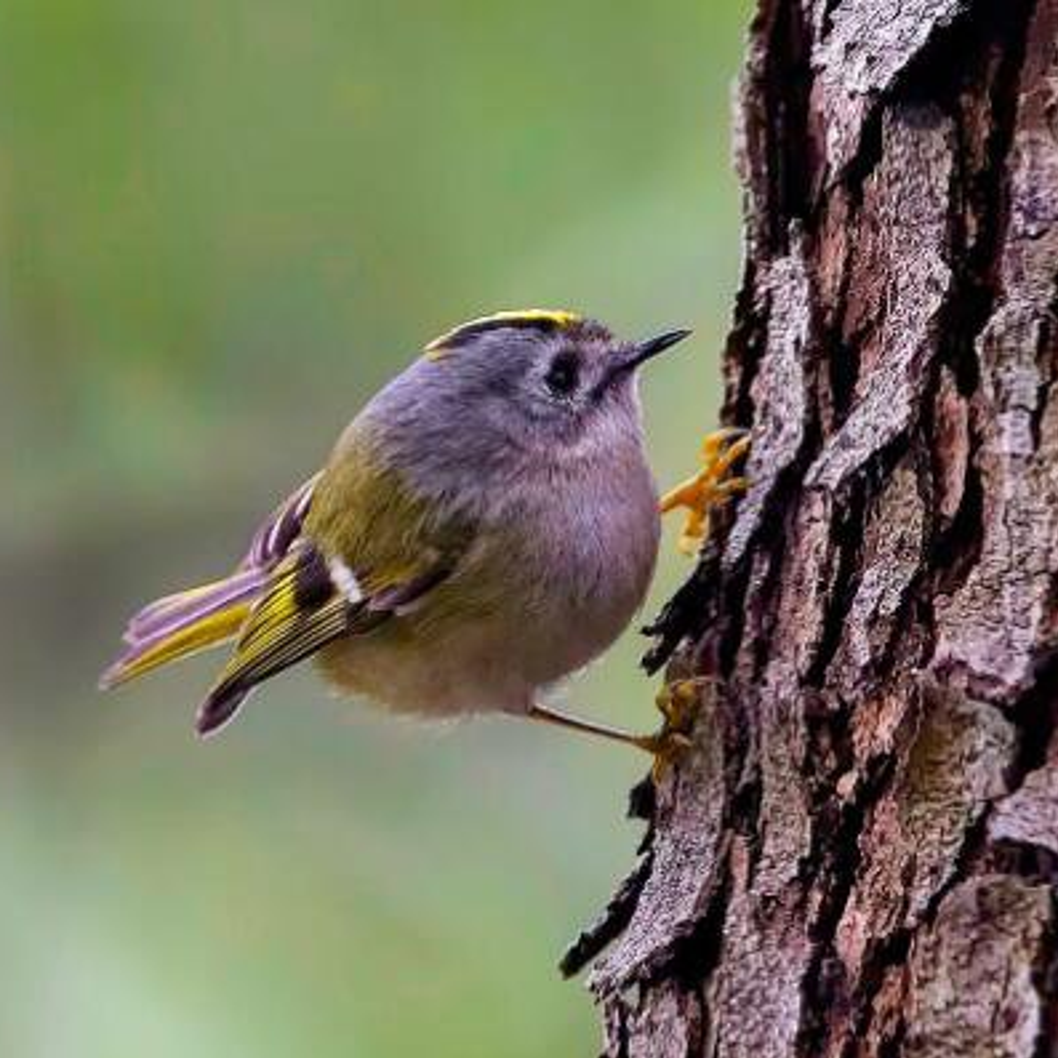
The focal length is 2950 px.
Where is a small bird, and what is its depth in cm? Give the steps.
Location: (454, 534)
Edge pixels: (102, 683), (736, 433)
Apparent span = √((736 − 102)² + (683 − 433)²) = 682 px
Real span ≈ 8.7 cm
Distance = focal length × real span / apparent span = 2950 × 8.7 / 682 = 37.6 cm
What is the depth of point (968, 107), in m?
0.275
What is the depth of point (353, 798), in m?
0.410
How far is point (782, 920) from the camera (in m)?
0.268
